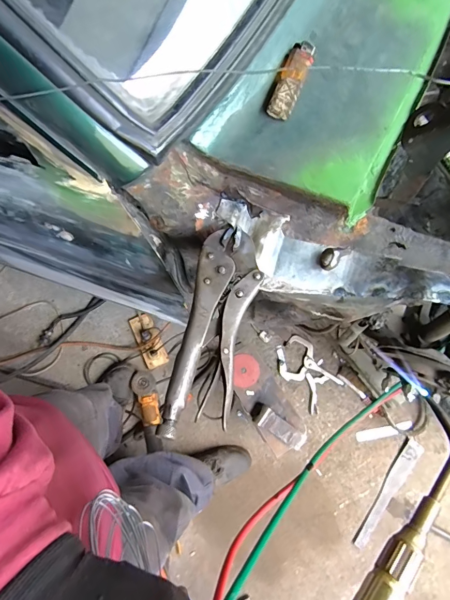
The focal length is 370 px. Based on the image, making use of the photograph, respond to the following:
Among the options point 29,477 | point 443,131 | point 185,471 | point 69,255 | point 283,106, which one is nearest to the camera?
point 29,477

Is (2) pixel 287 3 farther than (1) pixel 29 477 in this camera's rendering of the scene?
Yes

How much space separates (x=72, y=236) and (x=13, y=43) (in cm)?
18.1

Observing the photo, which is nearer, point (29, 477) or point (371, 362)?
point (29, 477)

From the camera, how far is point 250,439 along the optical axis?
4.313ft

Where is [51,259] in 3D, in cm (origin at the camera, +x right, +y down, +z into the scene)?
(-23.0, -5.4, 48.6)

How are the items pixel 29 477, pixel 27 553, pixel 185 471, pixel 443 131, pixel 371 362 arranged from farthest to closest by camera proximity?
1. pixel 371 362
2. pixel 185 471
3. pixel 443 131
4. pixel 29 477
5. pixel 27 553

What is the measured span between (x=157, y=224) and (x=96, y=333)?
107.5 centimetres

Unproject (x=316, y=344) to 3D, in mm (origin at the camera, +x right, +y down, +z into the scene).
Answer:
(342, 168, 1372)

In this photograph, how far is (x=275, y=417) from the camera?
1.067 metres

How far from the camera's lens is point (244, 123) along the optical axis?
35.4 centimetres

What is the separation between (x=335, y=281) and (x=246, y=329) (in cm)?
94.0

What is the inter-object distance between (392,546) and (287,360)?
1.113 meters

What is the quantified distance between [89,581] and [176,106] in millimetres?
355

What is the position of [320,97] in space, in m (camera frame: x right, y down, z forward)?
(0.095, -0.200, 0.361)

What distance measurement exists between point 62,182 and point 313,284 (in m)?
0.322

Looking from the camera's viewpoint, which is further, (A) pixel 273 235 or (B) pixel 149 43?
(A) pixel 273 235

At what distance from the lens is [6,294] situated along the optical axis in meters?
1.369

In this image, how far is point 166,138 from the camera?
0.332 metres

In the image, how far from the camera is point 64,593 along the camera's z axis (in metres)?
0.194

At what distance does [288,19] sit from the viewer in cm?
35.5

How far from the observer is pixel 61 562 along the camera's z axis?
0.681 ft

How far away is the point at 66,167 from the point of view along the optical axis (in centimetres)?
35.3
